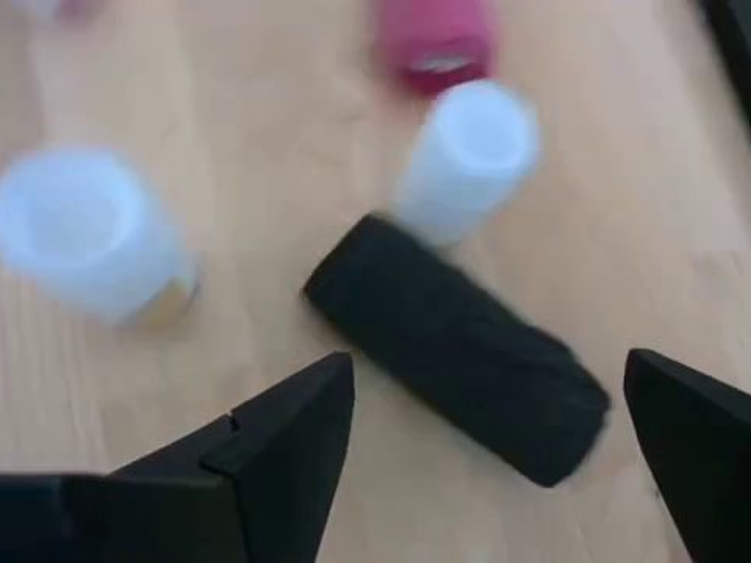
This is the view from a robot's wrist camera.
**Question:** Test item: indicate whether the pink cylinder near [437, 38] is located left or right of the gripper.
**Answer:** Left.

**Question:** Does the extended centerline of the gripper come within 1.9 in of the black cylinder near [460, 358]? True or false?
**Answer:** True.

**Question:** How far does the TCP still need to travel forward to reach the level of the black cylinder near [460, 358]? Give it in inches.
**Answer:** 1.7 in.

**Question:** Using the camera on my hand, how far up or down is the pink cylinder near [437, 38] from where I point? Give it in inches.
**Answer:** Up by 2.9 in.

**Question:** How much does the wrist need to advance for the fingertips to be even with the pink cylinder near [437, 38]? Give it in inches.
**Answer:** 3.8 in.

